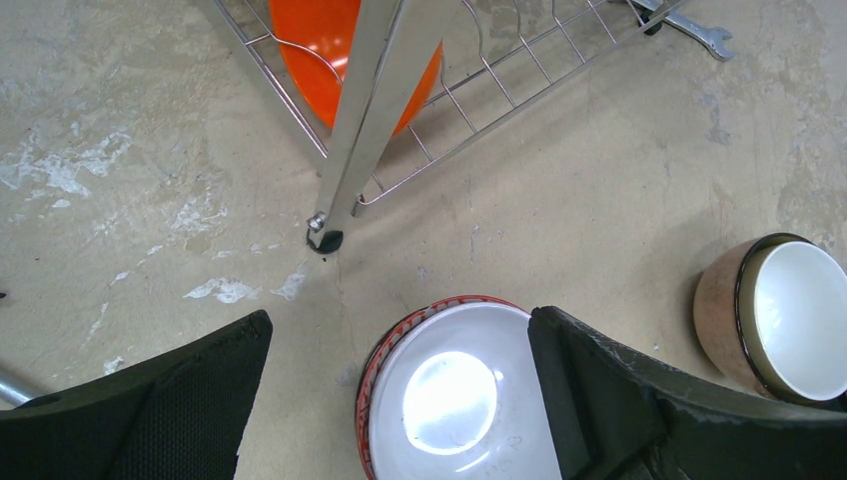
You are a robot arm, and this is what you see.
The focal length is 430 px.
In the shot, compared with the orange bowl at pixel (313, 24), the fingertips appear lower.
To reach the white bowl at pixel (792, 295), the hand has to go right.
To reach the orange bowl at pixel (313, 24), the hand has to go left.
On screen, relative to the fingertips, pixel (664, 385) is lower.
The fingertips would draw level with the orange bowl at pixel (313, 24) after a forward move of 17 cm.
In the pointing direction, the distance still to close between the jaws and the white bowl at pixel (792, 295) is 11 cm.
